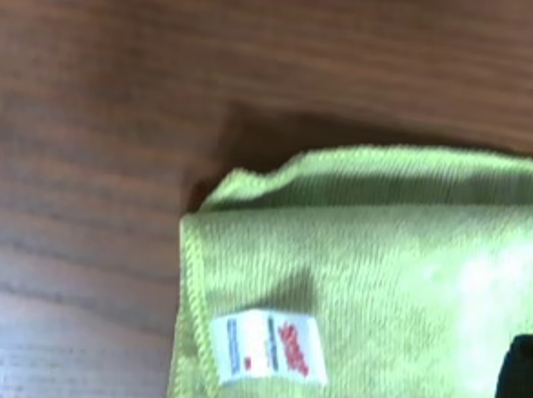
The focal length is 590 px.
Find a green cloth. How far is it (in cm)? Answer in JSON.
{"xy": [442, 251], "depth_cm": 20.1}
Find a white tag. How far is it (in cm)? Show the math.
Position in the image: (268, 346)
Endpoints: (213, 345), (320, 347)
Apparent size = √((320 - 213)² + (347 - 345)²) = 107 px
Physical size ≈ 3.4 cm
Depth = focal length · physical size / apparent size = 590 · 3.4 / 107 = 18.7 cm
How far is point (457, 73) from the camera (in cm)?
22.0
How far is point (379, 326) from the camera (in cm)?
20.6
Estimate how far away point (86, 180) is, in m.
0.200
